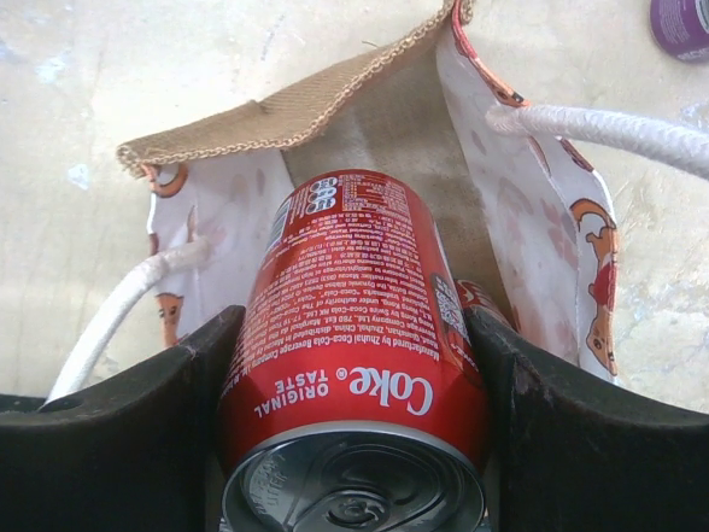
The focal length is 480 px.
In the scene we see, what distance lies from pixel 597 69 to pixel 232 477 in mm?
313

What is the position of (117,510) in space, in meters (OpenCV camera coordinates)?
(-0.036, 0.037, 0.072)

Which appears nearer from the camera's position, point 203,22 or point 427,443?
point 427,443

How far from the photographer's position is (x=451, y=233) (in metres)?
0.32

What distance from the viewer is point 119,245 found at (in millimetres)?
341

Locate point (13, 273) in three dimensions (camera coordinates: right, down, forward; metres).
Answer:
(-0.254, 0.005, 0.351)

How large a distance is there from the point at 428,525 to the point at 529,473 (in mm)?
28

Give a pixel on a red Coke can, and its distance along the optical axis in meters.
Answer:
(353, 304), 0.107 meters

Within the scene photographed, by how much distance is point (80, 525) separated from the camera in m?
0.07

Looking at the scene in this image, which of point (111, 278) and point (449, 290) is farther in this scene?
point (111, 278)

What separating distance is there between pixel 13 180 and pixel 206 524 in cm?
32.5

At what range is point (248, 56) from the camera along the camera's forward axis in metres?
0.30

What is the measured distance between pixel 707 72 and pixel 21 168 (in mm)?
458

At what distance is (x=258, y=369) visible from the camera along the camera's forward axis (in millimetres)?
101

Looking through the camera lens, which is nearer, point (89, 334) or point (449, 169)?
point (89, 334)

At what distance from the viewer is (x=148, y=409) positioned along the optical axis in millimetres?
80

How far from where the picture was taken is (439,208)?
0.32 m

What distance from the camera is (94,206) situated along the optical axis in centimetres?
33.4
